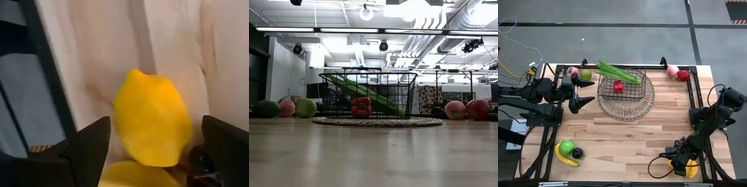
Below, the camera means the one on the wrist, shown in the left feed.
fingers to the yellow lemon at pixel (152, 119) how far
0.7 cm.
